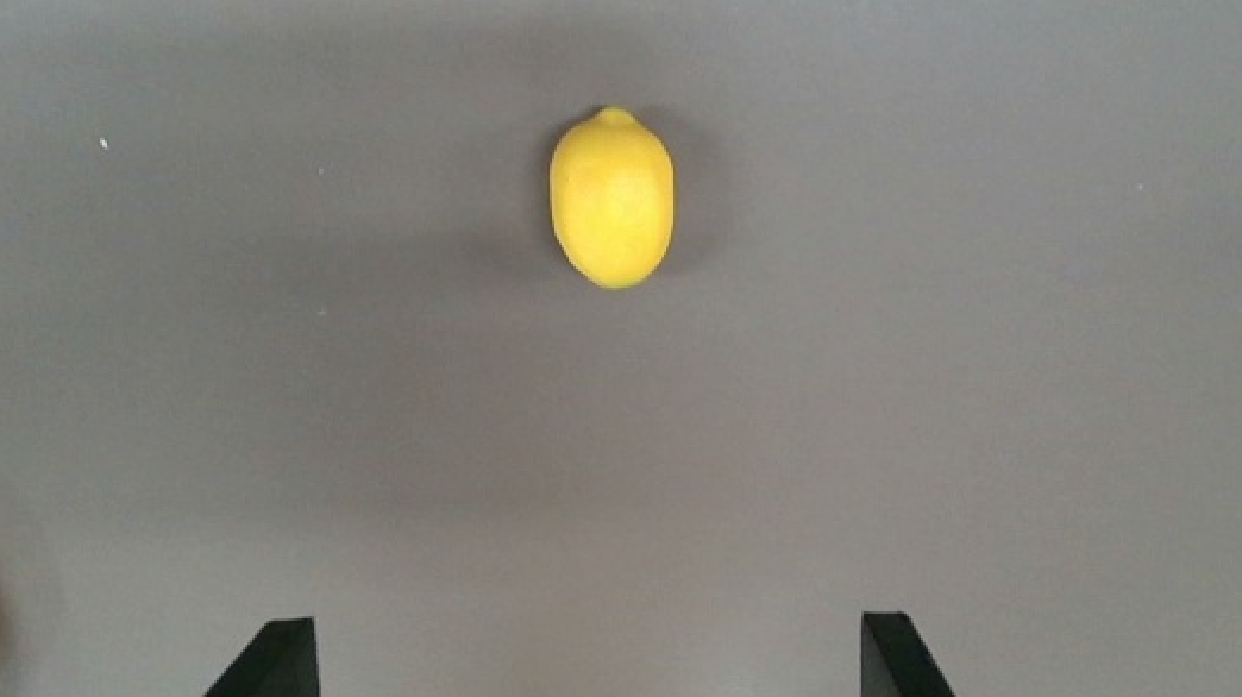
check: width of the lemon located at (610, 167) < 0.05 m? Nope.
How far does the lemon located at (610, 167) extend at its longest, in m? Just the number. 0.091
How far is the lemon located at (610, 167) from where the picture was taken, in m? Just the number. 0.445
